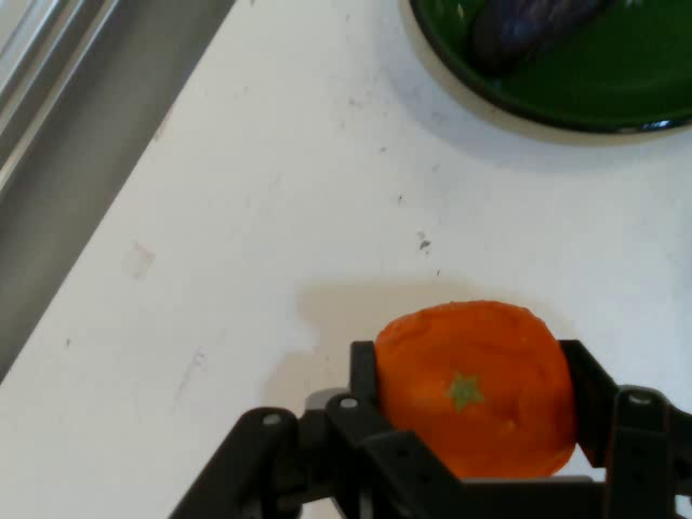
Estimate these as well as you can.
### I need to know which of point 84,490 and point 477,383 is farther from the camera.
point 84,490

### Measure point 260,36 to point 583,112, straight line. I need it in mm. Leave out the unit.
198

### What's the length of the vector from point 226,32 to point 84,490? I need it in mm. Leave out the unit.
290

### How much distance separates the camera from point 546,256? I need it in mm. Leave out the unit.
344

